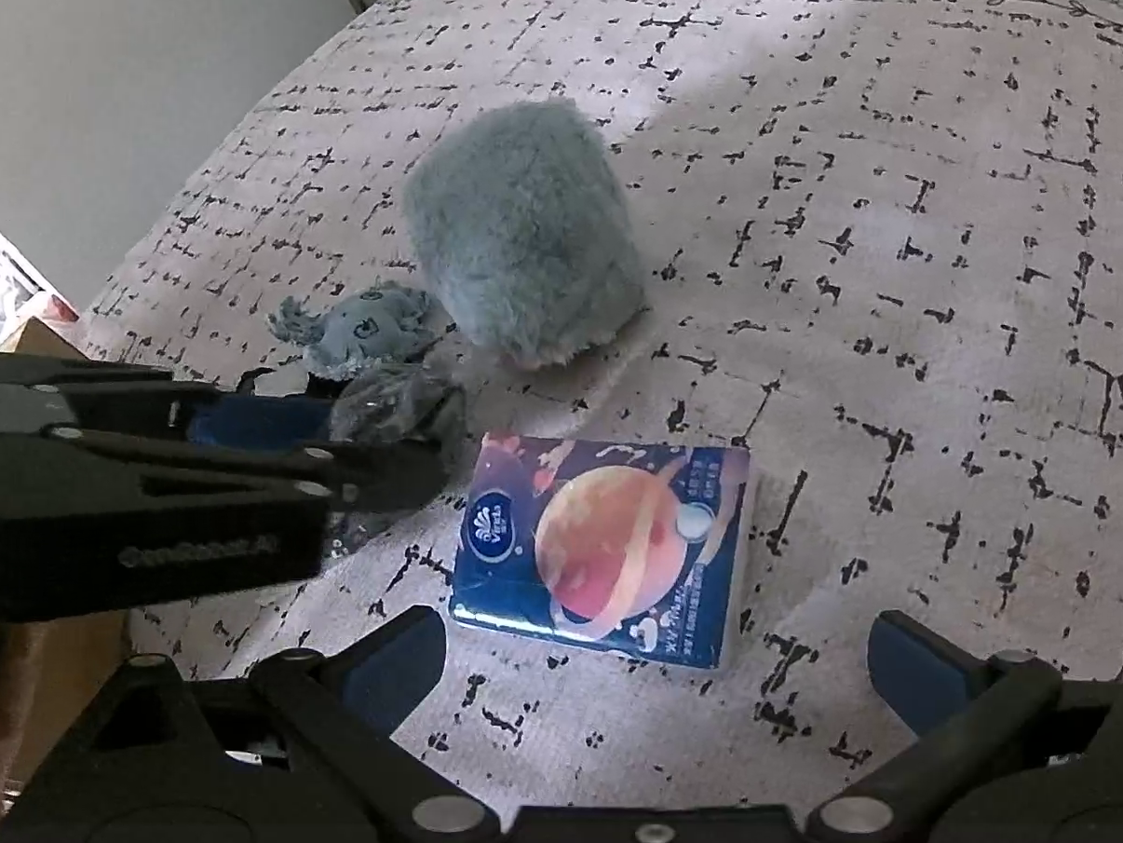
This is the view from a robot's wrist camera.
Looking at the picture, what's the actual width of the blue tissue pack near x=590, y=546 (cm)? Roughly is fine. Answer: 5 centimetres
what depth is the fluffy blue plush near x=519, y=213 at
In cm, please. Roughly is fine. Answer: 19 centimetres
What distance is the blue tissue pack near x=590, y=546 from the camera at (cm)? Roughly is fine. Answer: 16 centimetres
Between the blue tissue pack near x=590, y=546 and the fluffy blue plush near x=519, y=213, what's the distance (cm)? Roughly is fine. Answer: 10 centimetres
